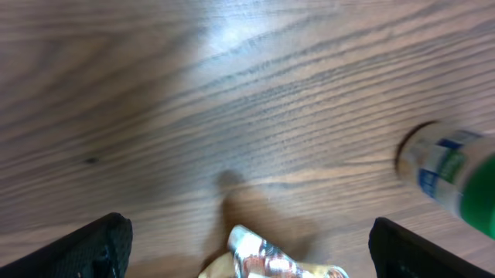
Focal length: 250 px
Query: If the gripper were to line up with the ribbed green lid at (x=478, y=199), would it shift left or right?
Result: Right, I think.
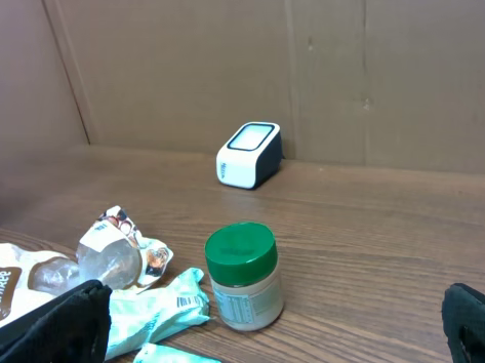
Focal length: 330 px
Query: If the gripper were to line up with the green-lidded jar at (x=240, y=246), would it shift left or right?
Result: Left, I think.
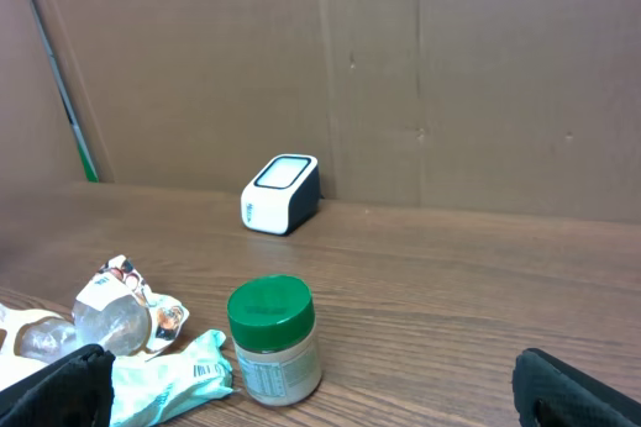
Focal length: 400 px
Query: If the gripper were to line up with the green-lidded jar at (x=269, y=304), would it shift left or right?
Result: Left, I think.
